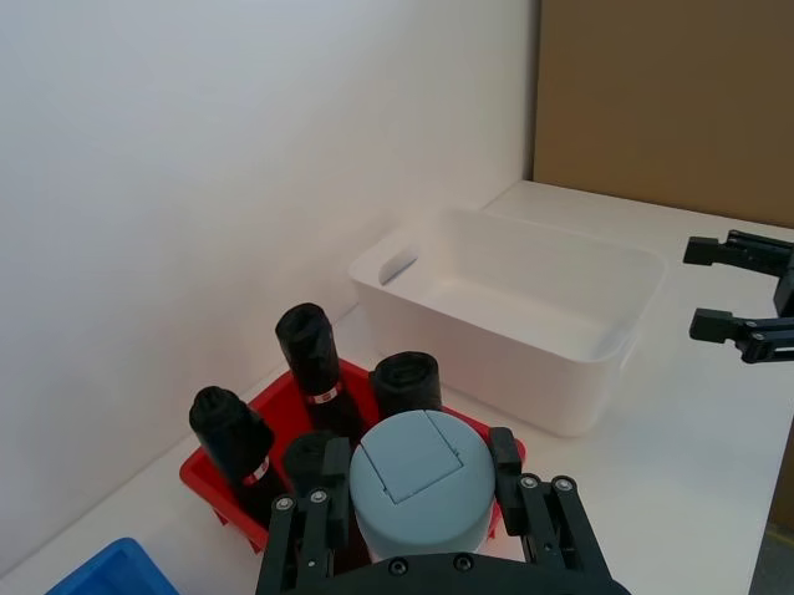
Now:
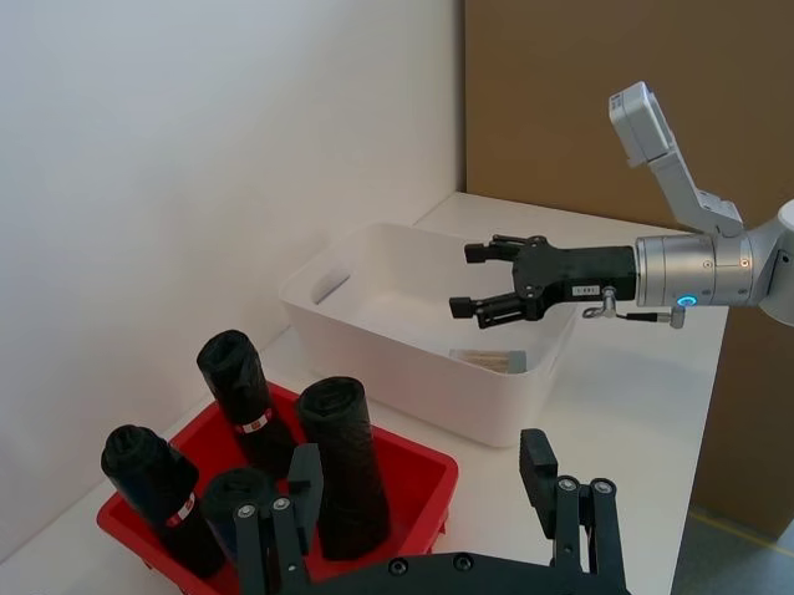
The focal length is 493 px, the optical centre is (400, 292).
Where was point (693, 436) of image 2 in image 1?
[779, 439]
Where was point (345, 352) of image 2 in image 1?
[412, 332]
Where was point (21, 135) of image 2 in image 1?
[126, 113]
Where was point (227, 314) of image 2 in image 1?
[296, 289]
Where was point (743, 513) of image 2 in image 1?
out of view
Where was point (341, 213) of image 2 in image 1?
[410, 196]
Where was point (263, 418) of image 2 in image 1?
[333, 391]
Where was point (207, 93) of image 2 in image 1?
[289, 75]
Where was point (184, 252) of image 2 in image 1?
[262, 228]
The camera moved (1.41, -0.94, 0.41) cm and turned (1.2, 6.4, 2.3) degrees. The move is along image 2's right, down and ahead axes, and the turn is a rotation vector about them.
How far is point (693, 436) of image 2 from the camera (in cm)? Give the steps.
Same point in image 1: (779, 439)
Lens distortion: small
With the camera's turn undone = (779, 439) rotated by (-1.2, -6.4, -2.3) degrees = (705, 426)
Disparity in x = 705 − 693 = 12 px
Pixels from centre = 705 − 400 = 305 px
Depth = (focal length × move right − pixels from centre × move ahead) ÷ disparity = (493 × 1.41 − 305 × 0.41) ÷ 12 = (695.13 − 125.05) ÷ 12 = 570.08 ÷ 12 = 47.5 cm
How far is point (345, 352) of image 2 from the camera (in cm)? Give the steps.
Same point in image 1: (412, 332)
Lens distortion: small
With the camera's turn undone = (412, 332) rotated by (-1.2, -6.4, -2.3) degrees = (359, 343)
Disparity in x = 359 − 345 = 14 px
Pixels from centre = 359 − 400 = -41 px
Depth = (focal length × move right − pixels from centre × move ahead) ÷ disparity = (493 × 1.41 − (-41) × 0.41) ÷ 14 = (695.13 − (-16.81)) ÷ 14 = 711.94 ÷ 14 = 50.9 cm
